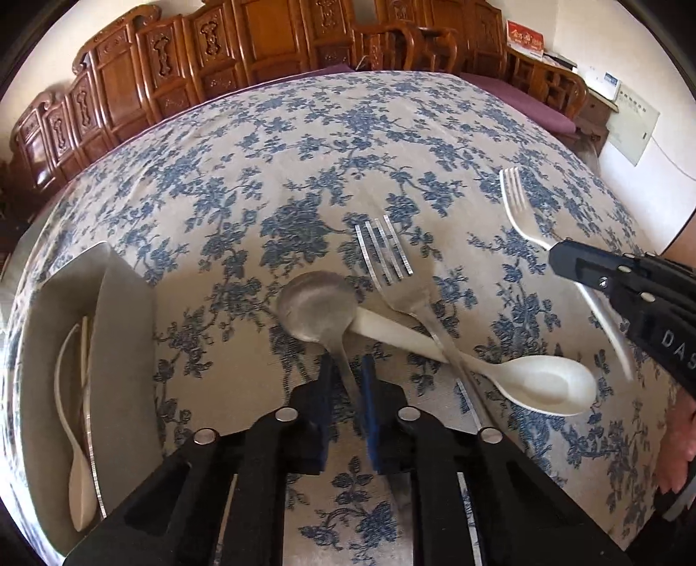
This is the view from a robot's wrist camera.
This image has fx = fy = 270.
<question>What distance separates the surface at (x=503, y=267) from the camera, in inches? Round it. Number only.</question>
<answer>6</answer>
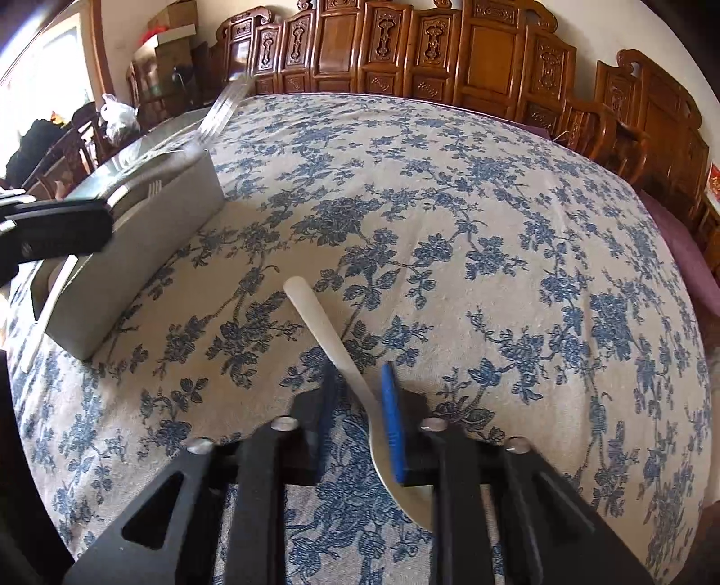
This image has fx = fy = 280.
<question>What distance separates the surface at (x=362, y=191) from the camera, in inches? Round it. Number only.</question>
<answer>9</answer>
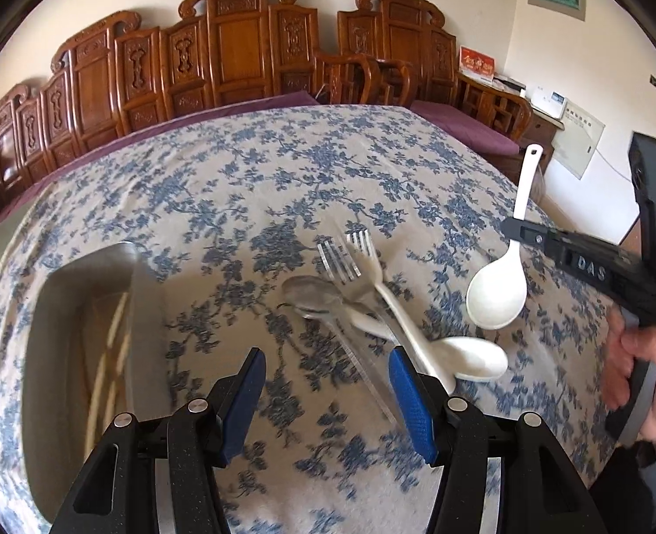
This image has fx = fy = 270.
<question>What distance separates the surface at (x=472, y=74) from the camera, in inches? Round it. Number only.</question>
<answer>45</answer>
